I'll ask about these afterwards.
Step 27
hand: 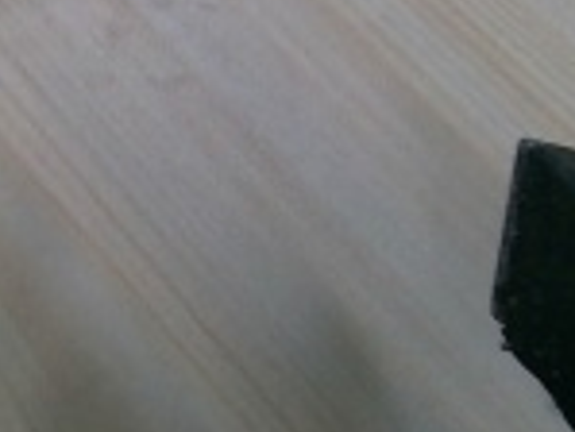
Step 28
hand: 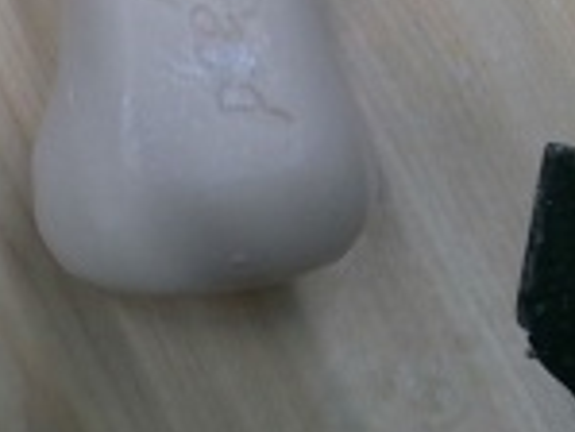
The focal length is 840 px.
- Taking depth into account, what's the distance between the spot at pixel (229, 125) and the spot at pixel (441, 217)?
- Around 54 millimeters.
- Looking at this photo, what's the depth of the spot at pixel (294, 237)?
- Around 122 millimeters.
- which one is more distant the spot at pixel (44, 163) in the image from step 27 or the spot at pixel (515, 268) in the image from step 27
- The spot at pixel (44, 163) in the image from step 27.
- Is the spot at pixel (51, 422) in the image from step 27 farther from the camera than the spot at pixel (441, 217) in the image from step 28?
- No.
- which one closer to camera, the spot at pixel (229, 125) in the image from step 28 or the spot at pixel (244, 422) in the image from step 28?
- The spot at pixel (229, 125) in the image from step 28.
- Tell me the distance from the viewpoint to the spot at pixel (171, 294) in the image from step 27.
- Around 131 millimeters.
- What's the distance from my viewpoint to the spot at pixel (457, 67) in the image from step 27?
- Around 152 millimeters.
